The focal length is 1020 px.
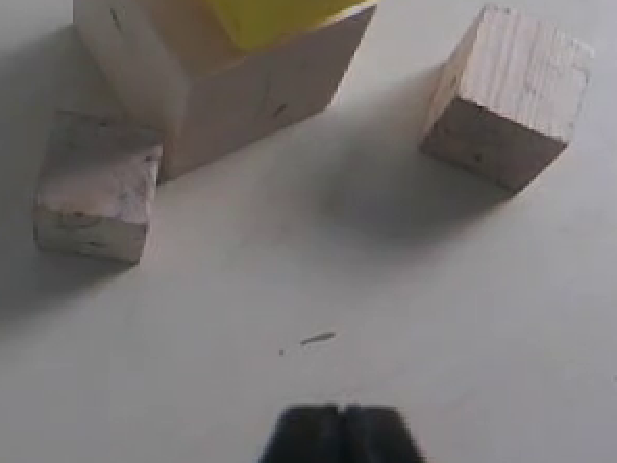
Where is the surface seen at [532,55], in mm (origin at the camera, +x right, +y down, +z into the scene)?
(89, -70, 405)

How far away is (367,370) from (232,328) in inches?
2.15

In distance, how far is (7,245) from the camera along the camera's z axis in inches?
15.14

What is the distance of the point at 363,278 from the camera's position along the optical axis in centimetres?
40.9

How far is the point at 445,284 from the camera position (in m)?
0.416

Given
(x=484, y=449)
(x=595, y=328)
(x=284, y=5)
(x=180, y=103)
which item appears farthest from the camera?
(x=595, y=328)

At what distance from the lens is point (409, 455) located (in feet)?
0.341

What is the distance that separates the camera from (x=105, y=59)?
0.408 m

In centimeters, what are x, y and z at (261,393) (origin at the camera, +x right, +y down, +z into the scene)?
(-1.7, 6.0, 38.4)

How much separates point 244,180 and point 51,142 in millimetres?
84

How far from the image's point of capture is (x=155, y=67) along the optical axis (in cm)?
36.2

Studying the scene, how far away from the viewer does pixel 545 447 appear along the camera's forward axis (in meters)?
0.399

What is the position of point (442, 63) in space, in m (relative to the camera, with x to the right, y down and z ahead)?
(0.060, -0.075, 0.456)

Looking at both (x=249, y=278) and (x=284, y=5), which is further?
(x=249, y=278)

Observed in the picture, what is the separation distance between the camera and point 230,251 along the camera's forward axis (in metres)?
0.402

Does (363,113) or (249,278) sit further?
(363,113)

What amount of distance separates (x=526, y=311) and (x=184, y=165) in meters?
0.151

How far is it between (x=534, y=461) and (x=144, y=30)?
21.7 cm

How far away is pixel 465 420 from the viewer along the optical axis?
1.300ft

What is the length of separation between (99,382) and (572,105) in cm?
20.9

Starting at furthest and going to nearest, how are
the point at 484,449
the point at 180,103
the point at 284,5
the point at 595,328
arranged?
1. the point at 595,328
2. the point at 484,449
3. the point at 180,103
4. the point at 284,5

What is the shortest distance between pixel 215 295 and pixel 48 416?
74mm
